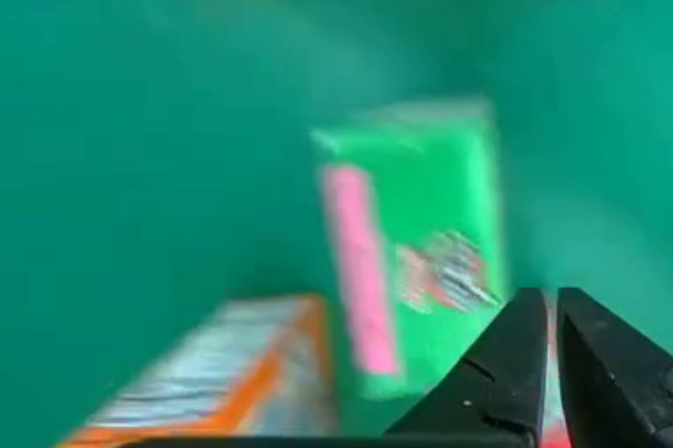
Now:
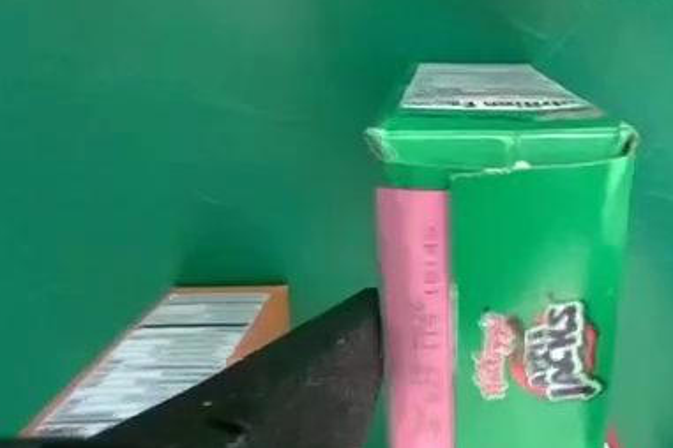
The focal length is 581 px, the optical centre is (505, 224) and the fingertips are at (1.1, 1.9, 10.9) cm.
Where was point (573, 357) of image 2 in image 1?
[465, 275]
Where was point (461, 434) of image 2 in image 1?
[399, 338]
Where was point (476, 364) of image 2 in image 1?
[404, 287]
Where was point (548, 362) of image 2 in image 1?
[451, 281]
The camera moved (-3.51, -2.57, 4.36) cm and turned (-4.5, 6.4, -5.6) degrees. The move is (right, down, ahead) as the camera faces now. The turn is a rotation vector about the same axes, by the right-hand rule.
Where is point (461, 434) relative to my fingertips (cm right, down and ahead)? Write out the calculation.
Match in image 1: (399, 338)
Lens distortion: small
Corrected for the turn = (399, 338) rotated by (4.5, -6.4, 5.6) degrees = (323, 280)
Shift in y = 280 - 434 = -154 px
Pixels from centre = 280 - 224 = 56 px
Depth = (focal length * move down - pixels from centre * move ahead) / shift = (581 * (-2.57) - 56 * 4.36) / (-154) = (-1493.17 - 244.16) / (-154) = -1737.33 / (-154) = 11.3 cm
Right of the camera = (x - centre x) * depth / focal length = (461 - 505) * 11.3 / 581 = -0.9 cm
Down from the camera = (y - centre y) * depth / focal length = (434 - 224) * 11.3 / 581 = 4.1 cm
Offset = (right, down, depth) - fingertips = (-0.9, 4.1, 11.3) - (1.1, 1.9, 10.9) = (-2.0, 2.2, 0.4) cm
If I closed now, would that point be between the fingertips? no
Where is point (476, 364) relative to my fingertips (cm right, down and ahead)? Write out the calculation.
Match in image 1: (404, 287)
Lens distortion: small
Corrected for the turn = (404, 287) rotated by (4.5, -6.4, 5.6) degrees = (333, 229)
Shift in x = 333 - 476 = -143 px
Pixels from centre = 333 - 505 = -172 px
Depth = (focal length * move right - pixels from centre * move ahead) / shift = (581 * (-3.51) - (-172) * 4.36) / (-143) = (-2039.31 - (-749.92)) / (-143) = -1289.39 / (-143) = 9.0 cm
Right of the camera = (x - centre x) * depth / focal length = (476 - 505) * 9.0 / 581 = -0.4 cm
Down from the camera = (y - centre y) * depth / focal length = (364 - 224) * 9.0 / 581 = 2.2 cm
Offset = (right, down, depth) - fingertips = (-0.4, 2.2, 9.0) - (1.1, 1.9, 10.9) = (-1.5, 0.3, -1.9) cm
If I closed now, would that point be between the fingertips? yes
